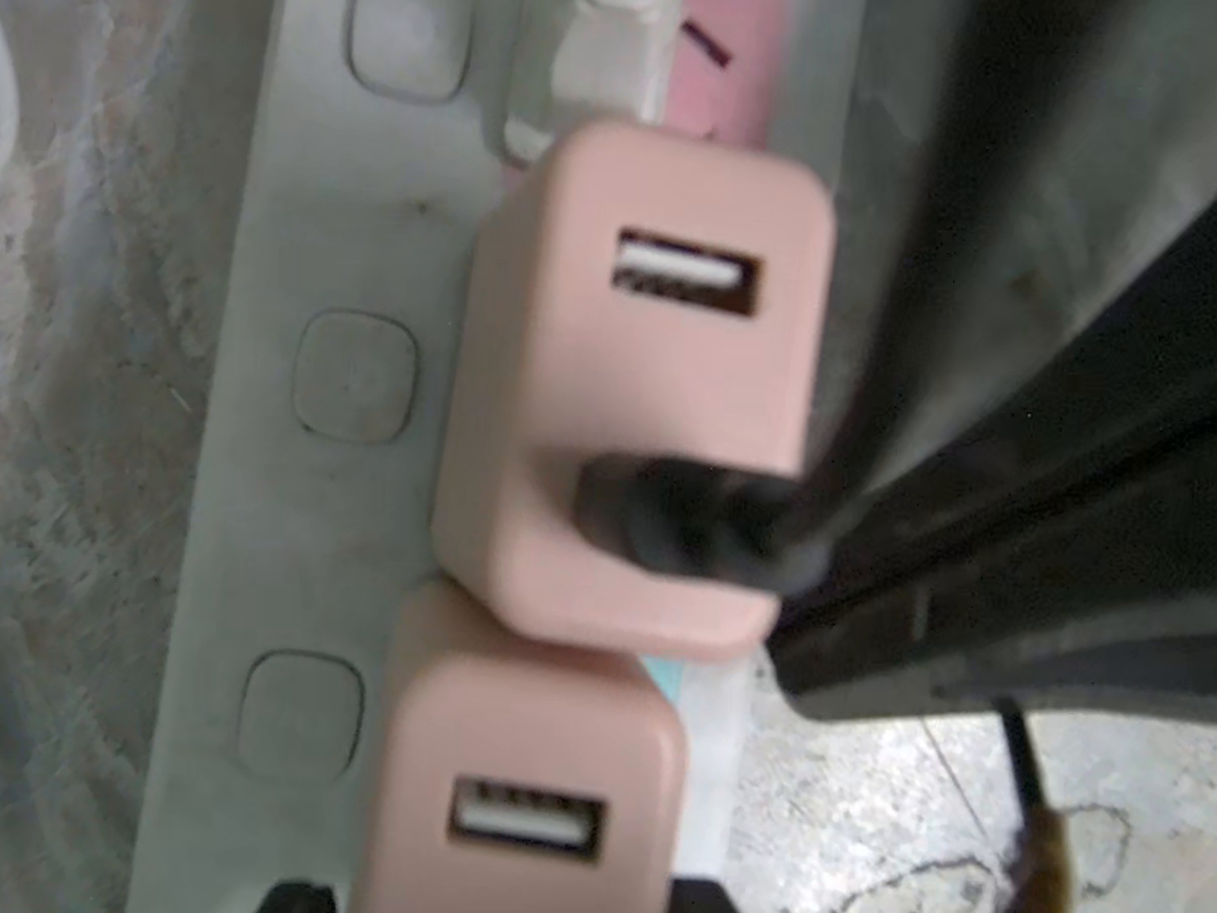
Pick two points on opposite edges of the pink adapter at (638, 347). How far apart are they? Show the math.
Real span ≈ 4.0 cm
Endpoints: (591, 646), (673, 135)
Span in the image = √((673 - 591)² + (646 - 135)²) = 518 px
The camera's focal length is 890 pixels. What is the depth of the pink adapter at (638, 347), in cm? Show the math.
Depth = focal length × real span / span in the image = 890 × 4.0 / 518 = 6.9 cm
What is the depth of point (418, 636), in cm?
7.9
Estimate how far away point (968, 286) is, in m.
0.15
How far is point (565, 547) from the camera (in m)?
0.07
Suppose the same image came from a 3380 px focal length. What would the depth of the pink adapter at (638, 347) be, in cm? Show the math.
Depth = focal length × real span / span in the image = 3380 × 4.0 / 518 = 26.1 cm
